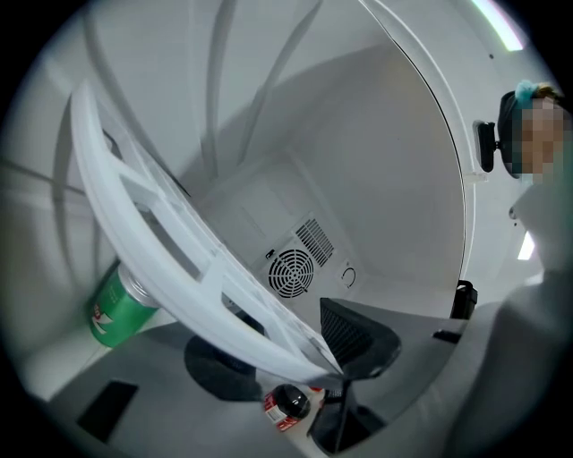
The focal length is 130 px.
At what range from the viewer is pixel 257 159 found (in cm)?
17.7

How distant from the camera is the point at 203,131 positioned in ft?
0.213

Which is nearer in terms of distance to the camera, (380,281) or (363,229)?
(363,229)

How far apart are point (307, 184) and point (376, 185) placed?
115 millimetres

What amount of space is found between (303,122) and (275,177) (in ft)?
0.299

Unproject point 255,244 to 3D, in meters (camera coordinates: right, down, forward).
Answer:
(-0.049, 0.020, 0.192)

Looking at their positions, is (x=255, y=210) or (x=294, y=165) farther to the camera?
(x=294, y=165)

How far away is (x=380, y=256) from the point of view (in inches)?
8.91

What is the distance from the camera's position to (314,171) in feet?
0.692

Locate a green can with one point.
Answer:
(116, 309)

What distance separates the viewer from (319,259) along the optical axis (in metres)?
0.243

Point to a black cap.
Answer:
(287, 402)

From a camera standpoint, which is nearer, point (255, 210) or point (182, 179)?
point (182, 179)

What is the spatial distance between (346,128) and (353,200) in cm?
10.7

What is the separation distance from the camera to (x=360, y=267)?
0.291 meters

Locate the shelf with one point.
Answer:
(170,259)

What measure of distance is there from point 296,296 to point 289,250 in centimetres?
8.3

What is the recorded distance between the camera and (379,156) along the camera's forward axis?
0.125 meters

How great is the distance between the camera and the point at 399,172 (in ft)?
0.395

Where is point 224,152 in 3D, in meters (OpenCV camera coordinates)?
(-0.058, -0.071, 0.105)
